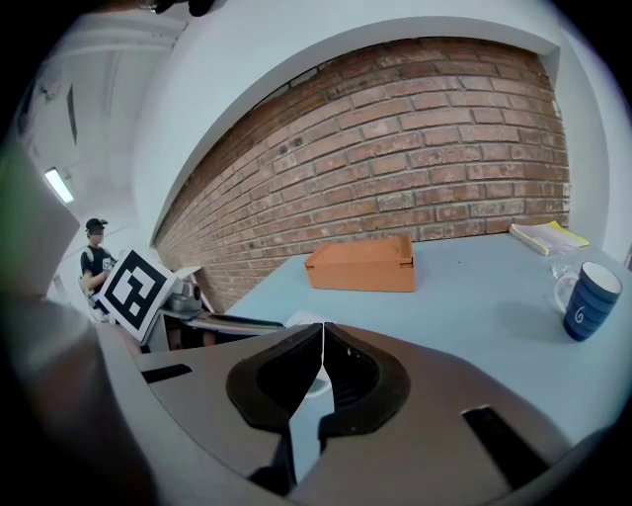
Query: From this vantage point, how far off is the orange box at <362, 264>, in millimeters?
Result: ~286 millimeters
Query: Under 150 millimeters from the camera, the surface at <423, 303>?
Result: no
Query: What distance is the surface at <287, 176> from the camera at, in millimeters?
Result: ~537 millimeters
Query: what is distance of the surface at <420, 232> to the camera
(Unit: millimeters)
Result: ~432 millimeters
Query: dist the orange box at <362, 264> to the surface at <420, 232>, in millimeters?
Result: ~295 millimeters
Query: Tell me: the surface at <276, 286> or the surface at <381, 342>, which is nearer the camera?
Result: the surface at <381, 342>
